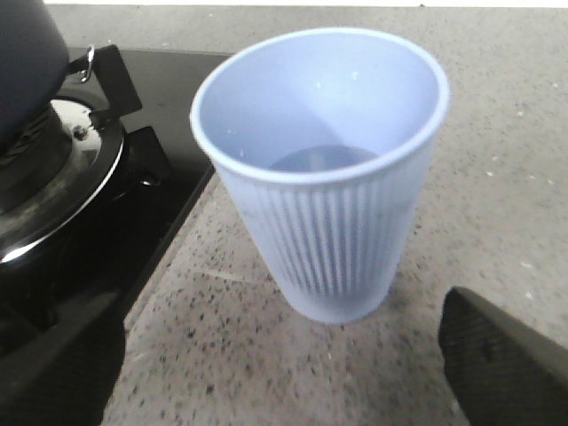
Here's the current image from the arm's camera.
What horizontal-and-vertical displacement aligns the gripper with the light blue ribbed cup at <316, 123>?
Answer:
13 mm right and 38 mm up.
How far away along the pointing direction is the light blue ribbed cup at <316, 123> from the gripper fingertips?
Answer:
85 mm.
